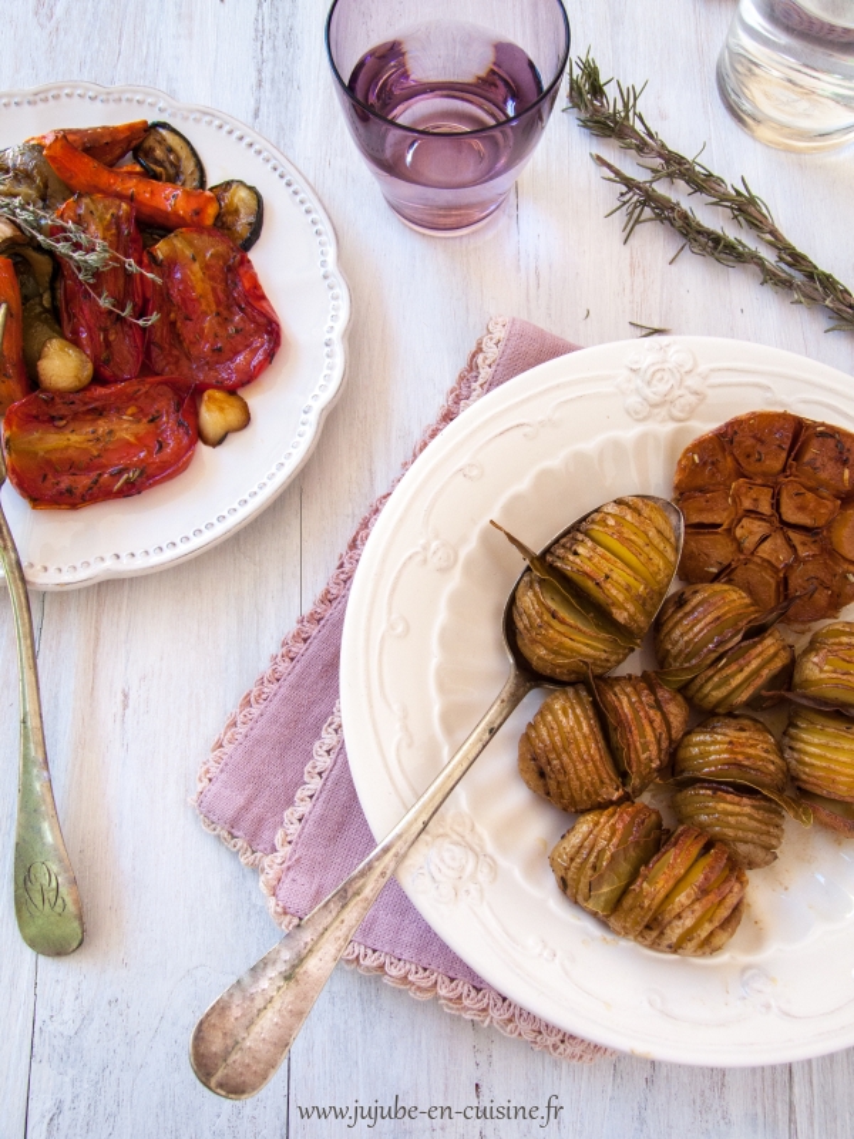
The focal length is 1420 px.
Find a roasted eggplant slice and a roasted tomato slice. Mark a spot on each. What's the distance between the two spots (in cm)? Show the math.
Roasted eggplant slice: at (239, 212), depth ≈ 55.3 cm
Roasted tomato slice: at (114, 282), depth ≈ 53.0 cm
Offset across the image ≈ 5.4 cm
Depth offset = 55.3 − 53.0 = 2.3 cm
Total distance = √(offset across the image² + depth offset²) = √(5.4² + 2.3²) = 5.9 cm
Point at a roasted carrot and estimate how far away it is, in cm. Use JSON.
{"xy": [131, 188], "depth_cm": 54.3}
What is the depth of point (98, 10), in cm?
60.7
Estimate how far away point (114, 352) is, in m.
0.532
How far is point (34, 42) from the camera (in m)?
0.602
